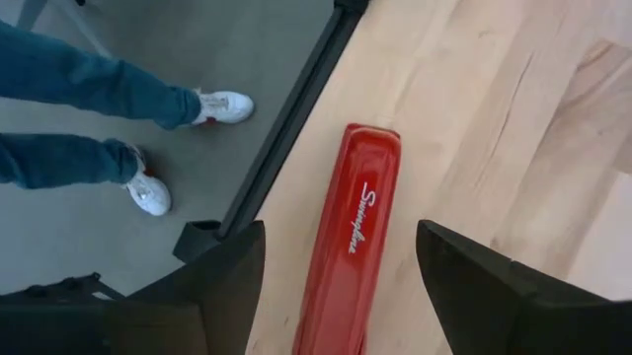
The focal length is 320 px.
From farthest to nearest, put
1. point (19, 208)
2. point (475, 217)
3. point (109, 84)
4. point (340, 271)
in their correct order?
point (19, 208) → point (109, 84) → point (475, 217) → point (340, 271)

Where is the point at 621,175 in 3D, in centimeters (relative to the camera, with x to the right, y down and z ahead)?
(20.2, -0.3, 20.8)

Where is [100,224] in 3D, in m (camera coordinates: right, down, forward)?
(-0.746, 0.156, 1.108)

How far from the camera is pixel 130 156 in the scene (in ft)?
3.35

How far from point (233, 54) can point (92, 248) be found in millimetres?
833

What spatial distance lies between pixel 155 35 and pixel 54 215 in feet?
2.42

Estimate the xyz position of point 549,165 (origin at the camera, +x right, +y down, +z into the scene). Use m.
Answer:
(0.158, -0.010, 0.212)

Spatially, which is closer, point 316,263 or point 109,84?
point 316,263

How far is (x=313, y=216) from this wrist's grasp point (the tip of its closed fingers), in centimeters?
11.4

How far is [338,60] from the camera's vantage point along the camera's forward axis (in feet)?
0.75

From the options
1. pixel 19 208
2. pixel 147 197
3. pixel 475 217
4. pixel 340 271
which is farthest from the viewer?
pixel 19 208

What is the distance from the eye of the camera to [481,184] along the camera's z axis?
0.21m

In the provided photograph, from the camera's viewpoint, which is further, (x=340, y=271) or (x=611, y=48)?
(x=611, y=48)

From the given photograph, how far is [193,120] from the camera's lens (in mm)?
990

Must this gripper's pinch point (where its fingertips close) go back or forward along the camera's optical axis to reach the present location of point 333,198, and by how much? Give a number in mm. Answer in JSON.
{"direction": "forward", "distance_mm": 63}

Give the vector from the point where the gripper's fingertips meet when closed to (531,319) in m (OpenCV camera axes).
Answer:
(0.030, 0.007, -0.051)

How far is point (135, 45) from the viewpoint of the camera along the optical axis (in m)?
1.14

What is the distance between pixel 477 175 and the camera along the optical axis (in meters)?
0.22

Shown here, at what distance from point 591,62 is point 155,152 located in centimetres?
115.5

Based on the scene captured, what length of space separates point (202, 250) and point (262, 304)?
55 mm

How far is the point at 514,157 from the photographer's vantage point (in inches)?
8.45

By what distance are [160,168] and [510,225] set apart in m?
1.11

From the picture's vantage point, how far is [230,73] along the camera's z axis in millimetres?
1094

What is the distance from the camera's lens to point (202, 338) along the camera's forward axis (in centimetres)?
5.8

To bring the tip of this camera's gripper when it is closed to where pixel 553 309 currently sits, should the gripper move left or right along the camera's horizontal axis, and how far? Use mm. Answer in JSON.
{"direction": "right", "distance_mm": 31}

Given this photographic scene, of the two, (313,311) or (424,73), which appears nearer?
(313,311)

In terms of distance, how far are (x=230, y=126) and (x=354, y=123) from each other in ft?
3.03
